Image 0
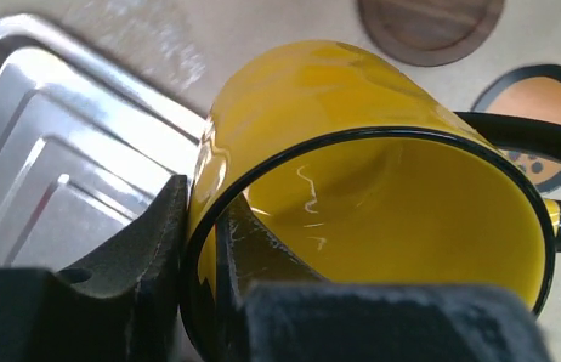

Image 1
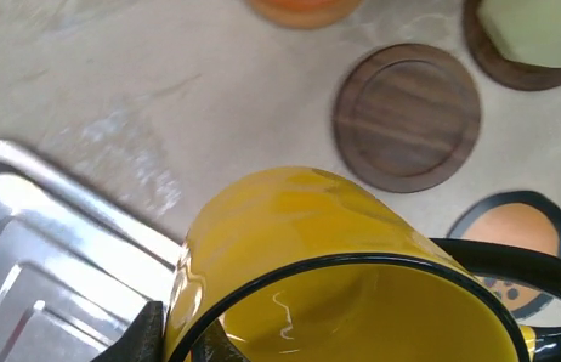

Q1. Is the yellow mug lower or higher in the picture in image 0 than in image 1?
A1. higher

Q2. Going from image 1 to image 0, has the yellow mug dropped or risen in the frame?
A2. risen

